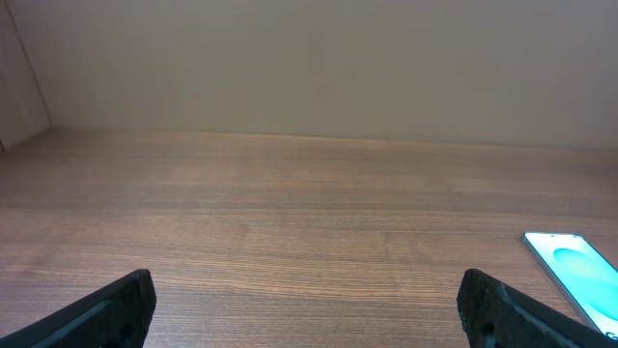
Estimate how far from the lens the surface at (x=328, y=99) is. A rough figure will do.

59cm

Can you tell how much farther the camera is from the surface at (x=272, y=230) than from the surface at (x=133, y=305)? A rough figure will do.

29cm

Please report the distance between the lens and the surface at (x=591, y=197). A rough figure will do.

46cm

